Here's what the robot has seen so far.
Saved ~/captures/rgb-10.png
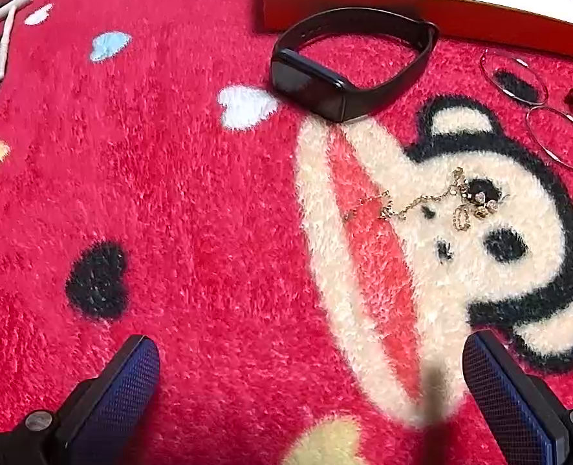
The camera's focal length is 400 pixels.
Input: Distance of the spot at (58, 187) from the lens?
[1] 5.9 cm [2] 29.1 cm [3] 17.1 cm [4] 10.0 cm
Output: 3
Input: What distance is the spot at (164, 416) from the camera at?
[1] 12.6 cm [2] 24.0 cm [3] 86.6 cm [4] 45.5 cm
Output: 1
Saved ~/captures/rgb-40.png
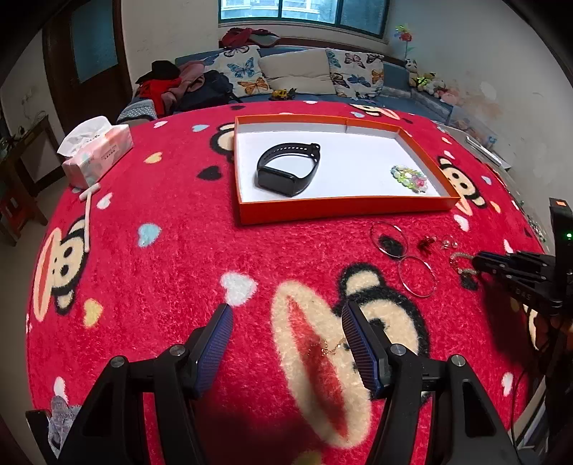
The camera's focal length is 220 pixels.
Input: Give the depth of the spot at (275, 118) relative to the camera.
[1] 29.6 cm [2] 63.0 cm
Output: 1
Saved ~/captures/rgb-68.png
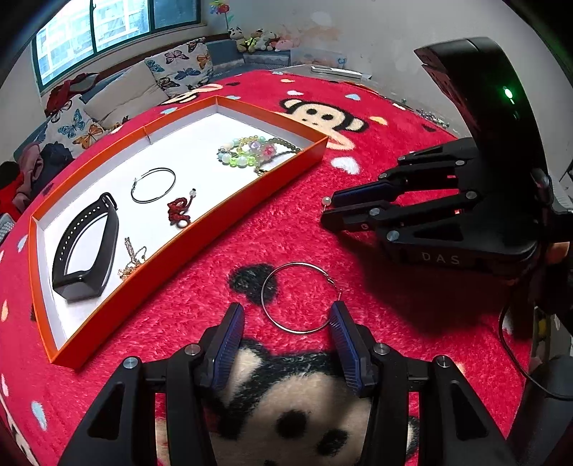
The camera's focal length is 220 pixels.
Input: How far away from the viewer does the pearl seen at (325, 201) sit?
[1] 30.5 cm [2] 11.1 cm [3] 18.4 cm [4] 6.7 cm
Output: 3
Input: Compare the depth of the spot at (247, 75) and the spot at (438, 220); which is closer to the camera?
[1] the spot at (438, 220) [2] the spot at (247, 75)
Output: 1
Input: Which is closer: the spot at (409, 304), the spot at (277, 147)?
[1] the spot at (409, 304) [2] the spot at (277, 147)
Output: 1
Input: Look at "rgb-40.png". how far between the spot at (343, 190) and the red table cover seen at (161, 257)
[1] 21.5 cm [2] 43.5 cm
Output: 1
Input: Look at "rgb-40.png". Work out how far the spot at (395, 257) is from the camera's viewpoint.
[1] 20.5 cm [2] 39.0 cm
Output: 1
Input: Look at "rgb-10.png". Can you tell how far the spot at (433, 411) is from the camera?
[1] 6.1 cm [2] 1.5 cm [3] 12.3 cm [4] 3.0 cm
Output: 3
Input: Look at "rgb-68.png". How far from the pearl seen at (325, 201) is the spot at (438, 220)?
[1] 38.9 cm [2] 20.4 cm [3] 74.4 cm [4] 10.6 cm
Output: 4
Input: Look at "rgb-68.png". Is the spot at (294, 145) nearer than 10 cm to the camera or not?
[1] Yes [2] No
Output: 2
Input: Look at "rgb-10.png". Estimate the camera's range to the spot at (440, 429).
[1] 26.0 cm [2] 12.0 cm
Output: 2
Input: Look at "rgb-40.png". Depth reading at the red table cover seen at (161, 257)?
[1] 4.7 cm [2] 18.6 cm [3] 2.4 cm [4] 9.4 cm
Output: 2
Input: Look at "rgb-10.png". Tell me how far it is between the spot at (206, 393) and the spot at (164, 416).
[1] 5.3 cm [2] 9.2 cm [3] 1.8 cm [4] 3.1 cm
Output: 3
